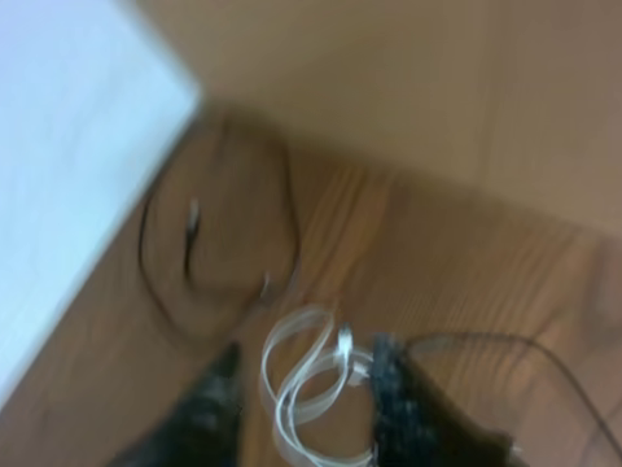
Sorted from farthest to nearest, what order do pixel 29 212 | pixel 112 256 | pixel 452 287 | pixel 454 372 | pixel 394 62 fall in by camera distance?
pixel 112 256, pixel 29 212, pixel 452 287, pixel 454 372, pixel 394 62

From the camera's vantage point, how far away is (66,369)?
52.8 centimetres

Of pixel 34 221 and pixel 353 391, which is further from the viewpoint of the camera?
pixel 34 221

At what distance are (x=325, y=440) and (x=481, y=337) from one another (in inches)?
7.01

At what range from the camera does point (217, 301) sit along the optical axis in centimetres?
49.8

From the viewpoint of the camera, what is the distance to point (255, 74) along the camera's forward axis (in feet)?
1.559

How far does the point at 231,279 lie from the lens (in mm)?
504

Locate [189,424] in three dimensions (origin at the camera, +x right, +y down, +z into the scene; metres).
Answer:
(-0.018, 0.028, 0.062)

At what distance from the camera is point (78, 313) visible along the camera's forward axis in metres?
0.556

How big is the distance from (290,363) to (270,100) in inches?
12.24

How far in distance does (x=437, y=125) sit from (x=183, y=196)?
349 mm

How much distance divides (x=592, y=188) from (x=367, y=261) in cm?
21.5

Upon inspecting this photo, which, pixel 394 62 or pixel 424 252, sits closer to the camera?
pixel 394 62

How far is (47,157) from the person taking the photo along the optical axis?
0.476m

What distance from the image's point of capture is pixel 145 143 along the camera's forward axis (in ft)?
1.911

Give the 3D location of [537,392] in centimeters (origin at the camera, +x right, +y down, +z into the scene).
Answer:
(19.7, 13.8, 37.1)

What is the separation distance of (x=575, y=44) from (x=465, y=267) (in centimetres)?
22.9

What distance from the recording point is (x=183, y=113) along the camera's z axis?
2.028 ft

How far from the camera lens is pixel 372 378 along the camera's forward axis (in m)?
0.414

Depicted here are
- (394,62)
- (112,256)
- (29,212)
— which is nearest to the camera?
(394,62)

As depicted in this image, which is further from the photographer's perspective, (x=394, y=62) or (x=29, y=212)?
(x=29, y=212)

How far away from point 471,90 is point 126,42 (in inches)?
16.20

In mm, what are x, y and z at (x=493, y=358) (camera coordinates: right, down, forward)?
(167, 115, 391)
